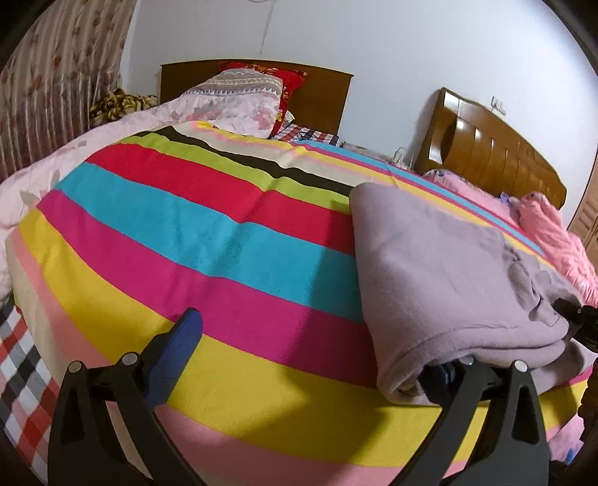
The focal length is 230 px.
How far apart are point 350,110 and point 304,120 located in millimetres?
327

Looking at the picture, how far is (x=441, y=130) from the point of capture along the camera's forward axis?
1197 millimetres

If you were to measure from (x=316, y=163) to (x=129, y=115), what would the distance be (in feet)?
3.789

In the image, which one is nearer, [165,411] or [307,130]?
[165,411]

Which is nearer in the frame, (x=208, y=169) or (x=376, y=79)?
(x=208, y=169)

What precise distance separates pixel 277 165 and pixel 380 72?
1.468 meters

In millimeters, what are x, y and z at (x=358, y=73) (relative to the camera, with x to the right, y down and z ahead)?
(411, -1149, 1183)

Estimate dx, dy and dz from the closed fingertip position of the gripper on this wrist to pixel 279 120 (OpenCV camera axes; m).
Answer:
(-0.094, -0.701, 0.965)

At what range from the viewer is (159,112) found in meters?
0.980

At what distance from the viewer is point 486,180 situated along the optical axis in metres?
1.224

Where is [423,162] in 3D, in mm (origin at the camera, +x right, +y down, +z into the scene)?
(860, -577, 1334)

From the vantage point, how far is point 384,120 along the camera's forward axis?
134.6 cm

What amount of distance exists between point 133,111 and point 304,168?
1.800 meters

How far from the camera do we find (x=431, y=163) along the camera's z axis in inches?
50.75

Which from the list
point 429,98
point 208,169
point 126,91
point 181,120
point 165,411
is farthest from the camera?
point 126,91

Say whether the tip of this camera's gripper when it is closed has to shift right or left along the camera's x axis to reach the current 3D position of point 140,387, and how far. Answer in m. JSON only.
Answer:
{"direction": "left", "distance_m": 0.049}

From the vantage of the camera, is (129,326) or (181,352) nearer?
(181,352)

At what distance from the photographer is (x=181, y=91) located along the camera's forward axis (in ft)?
4.534

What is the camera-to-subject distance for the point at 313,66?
3.884 feet

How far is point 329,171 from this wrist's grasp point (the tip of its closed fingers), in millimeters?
242

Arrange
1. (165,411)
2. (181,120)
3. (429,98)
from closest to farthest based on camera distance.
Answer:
(165,411) < (181,120) < (429,98)

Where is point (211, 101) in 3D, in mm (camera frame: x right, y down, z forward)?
(-462, -794, 1019)

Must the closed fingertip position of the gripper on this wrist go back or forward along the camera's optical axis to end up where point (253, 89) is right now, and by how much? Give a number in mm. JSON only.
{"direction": "forward", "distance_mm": 871}

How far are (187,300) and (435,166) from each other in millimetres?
1636

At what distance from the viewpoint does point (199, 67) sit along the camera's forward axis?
1.249 meters

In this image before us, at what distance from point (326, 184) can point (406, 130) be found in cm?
149.0

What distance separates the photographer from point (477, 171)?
3.969ft
